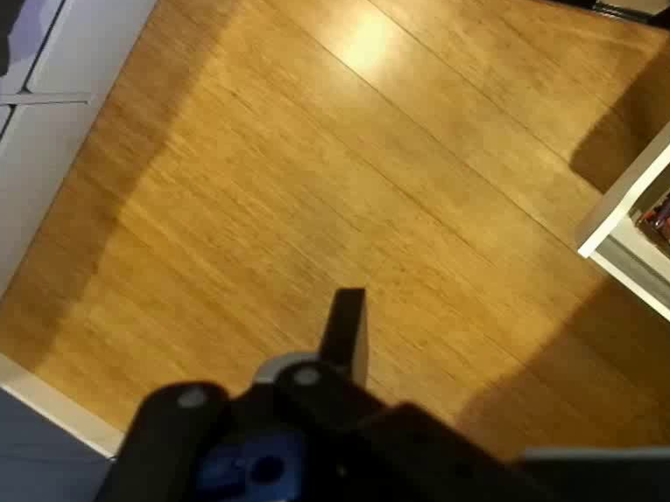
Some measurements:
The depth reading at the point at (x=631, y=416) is 1.43 m.
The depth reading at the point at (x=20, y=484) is 1.63 m.
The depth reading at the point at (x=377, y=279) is 1.54 m.
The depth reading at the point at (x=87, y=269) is 1.80 m.
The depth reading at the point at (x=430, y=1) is 1.35 m.
